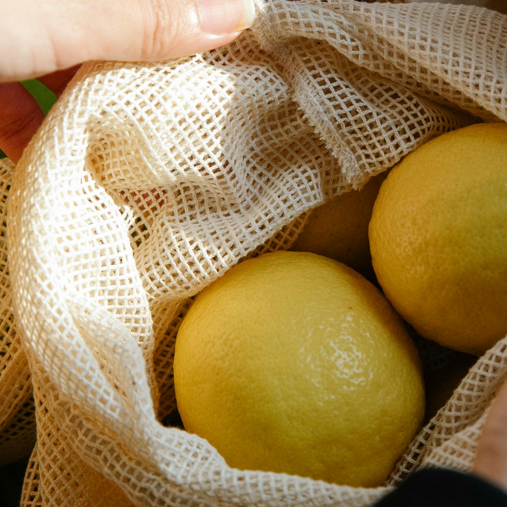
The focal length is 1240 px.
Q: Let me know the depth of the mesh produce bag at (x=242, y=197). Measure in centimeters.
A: 35.8
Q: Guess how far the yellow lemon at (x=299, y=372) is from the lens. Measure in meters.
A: 0.317
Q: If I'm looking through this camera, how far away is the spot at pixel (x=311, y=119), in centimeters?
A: 35.8
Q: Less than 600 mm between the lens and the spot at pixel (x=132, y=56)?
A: yes
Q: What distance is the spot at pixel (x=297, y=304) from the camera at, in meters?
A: 0.329
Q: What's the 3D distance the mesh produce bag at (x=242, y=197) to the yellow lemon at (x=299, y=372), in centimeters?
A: 6.1
